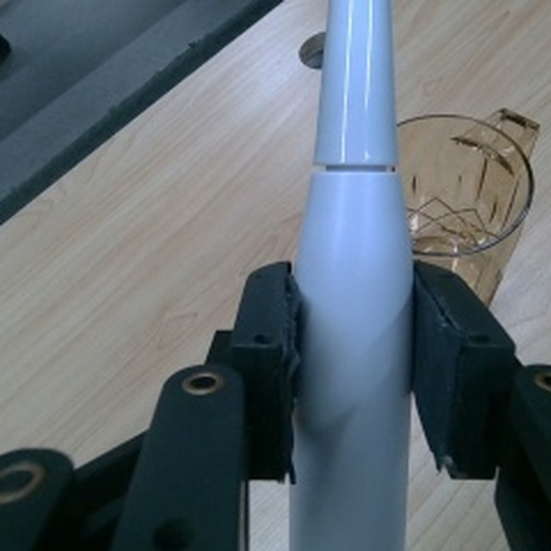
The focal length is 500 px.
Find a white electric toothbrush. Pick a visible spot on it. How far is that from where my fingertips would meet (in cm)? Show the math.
Where the fingertips would meet: at (341, 308), depth: about 11.4 cm
White electric toothbrush: at (354, 269), depth: about 9.1 cm
Ahead = object depth - fingertip depth = 9.1 - 11.4 = -2.3 cm
Right of the fingertips: about 0.1 cm
Down from the fingertips: about -0.9 cm
Distance = sqrt(ahead^2 + right^2 + down^2) = sqrt((-2.3)^2 + 0.1^2 + (-0.9)^2) = 2.5 cm
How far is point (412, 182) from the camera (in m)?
0.272
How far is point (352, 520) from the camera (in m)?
0.096
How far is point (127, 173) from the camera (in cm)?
39.5
